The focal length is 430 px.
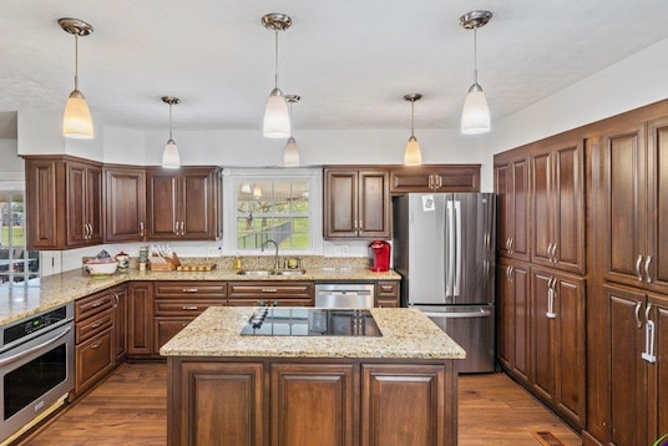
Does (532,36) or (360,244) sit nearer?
(532,36)

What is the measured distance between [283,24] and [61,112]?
2807 millimetres

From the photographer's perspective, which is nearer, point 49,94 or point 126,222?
point 49,94

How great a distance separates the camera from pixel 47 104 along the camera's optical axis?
11.7 ft

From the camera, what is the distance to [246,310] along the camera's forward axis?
108 inches

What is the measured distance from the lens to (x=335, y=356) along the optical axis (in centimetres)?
197

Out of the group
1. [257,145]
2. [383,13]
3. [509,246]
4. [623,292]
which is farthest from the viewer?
[257,145]

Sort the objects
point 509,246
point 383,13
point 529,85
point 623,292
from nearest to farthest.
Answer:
1. point 383,13
2. point 623,292
3. point 529,85
4. point 509,246

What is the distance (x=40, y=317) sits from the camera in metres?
2.91

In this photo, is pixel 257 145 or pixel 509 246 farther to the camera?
pixel 257 145

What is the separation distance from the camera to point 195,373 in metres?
1.99

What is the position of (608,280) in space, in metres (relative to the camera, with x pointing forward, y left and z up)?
(2.67, -1.67, -0.35)

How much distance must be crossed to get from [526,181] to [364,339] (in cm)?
232

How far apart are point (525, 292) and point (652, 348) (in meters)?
1.37

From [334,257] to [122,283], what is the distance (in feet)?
7.46

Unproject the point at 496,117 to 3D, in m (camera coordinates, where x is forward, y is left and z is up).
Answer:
(4.27, -1.60, 1.04)

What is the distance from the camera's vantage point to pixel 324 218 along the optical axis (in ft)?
15.5

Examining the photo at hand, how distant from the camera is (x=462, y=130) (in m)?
2.10

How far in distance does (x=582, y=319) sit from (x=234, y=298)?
301 centimetres

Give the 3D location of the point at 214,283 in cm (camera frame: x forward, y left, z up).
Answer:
(429, 122, -62)

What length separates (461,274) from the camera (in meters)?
4.11

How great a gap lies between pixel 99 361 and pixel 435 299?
3.14 metres

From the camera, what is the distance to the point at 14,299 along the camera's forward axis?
3.08 meters
